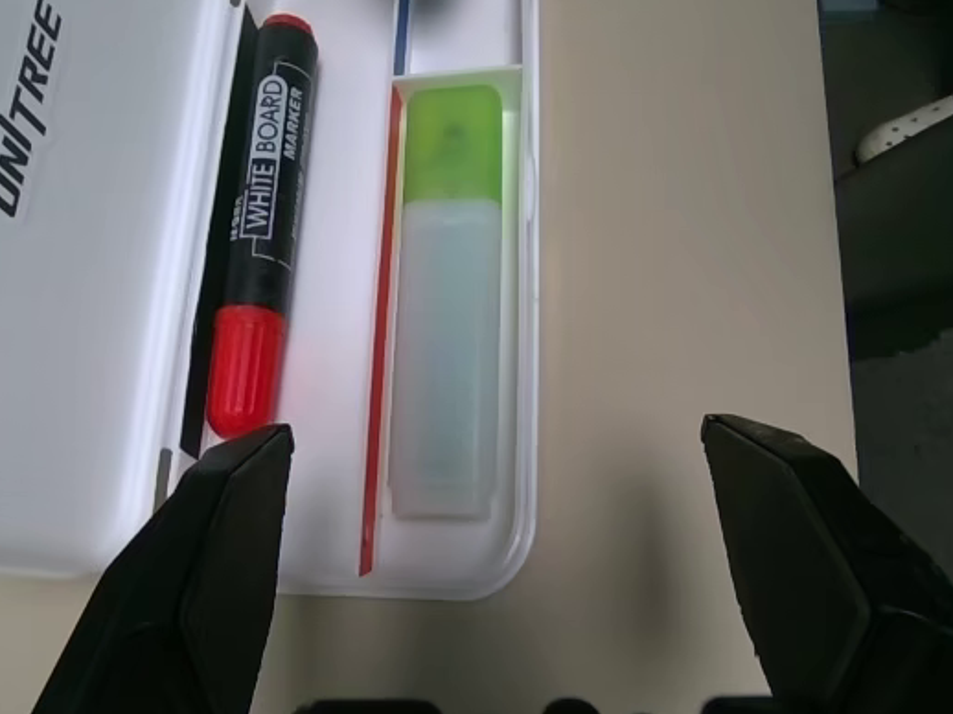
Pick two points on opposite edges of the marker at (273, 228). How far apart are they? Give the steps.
Real span ≈ 1.7 cm
Endpoints: (231, 223), (297, 231)
Span in the image = √((297 - 231)² + (231 - 223)²) = 66 px
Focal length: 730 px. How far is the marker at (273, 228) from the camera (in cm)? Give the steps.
Depth = focal length · real span / span in the image = 730 · 1.7 / 66 = 18.8 cm
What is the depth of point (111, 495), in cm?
16.5
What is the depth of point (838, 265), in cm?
17.5
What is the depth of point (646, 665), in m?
0.156
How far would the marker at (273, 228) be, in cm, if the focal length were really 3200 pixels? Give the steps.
Depth = focal length · real span / span in the image = 3200 · 1.7 / 66 = 82.4 cm
